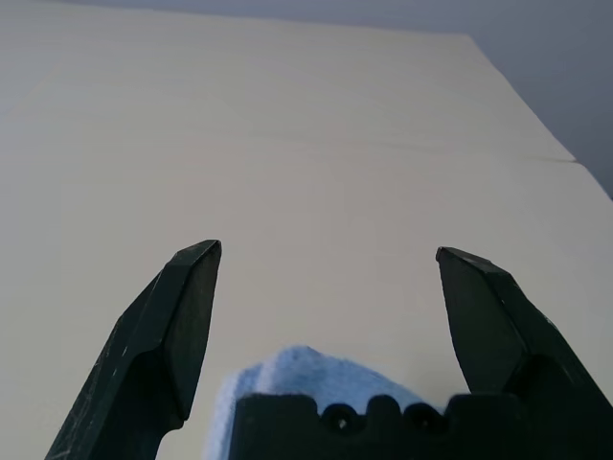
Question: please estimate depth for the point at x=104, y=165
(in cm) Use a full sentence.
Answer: The distance from the camera to the point at x=104, y=165 is 37.0 cm.

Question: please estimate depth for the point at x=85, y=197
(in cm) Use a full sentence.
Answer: The distance from the camera to the point at x=85, y=197 is 33.4 cm.

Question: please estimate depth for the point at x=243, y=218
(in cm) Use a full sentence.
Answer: The distance from the camera to the point at x=243, y=218 is 31.6 cm.

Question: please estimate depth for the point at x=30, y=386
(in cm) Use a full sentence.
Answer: The distance from the camera to the point at x=30, y=386 is 20.8 cm.

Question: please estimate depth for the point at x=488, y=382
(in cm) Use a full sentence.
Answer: The distance from the camera to the point at x=488, y=382 is 8.8 cm.

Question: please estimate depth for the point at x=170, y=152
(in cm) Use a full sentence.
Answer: The distance from the camera to the point at x=170, y=152 is 38.4 cm.

